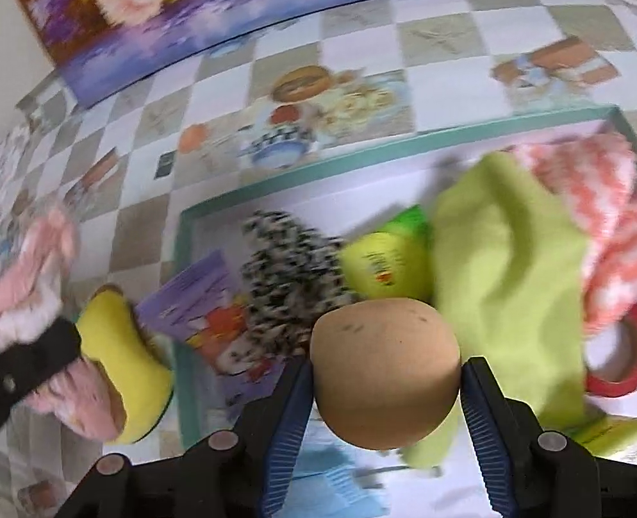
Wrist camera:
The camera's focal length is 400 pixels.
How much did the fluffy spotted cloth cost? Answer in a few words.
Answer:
Can't tell from the photo
Check which of the spot at pixel (236, 299) and the spot at pixel (295, 19) is farther from the camera. Answer in a sentence.
Answer:
Measured from the camera, the farther of the spot at pixel (236, 299) and the spot at pixel (295, 19) is the spot at pixel (295, 19).
How far back from the lens is the green-rimmed tray near (197, 221)? I need it in m. No need to be exact. Answer in a sentence.
Answer:
The scene depth at the green-rimmed tray near (197, 221) is 0.26 m.
For the lime-green cloth near (511, 259) and the tan ball near (386, 375), whose distance to the camera is larger? Answer in a sentence.
Answer:
Seen from the camera, of the lime-green cloth near (511, 259) and the tan ball near (386, 375) the further one is the lime-green cloth.
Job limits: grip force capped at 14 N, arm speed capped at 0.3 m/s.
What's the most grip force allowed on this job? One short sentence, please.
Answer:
The grip force is capped at 14 N.
how far between the green-rimmed tray near (197, 221) and the spot at pixel (576, 26)
I need it in m. No need to be exact. Answer in a sentence.
Answer:
A string stretched from the green-rimmed tray near (197, 221) to the spot at pixel (576, 26) would measure 0.33 m.
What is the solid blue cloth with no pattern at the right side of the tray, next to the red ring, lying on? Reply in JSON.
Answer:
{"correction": "The cloth by the red ring is not solid blue; it has an orange-and-white pattern", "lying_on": "the tray"}
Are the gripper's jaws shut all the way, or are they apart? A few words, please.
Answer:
Apart, around a rounded tan object
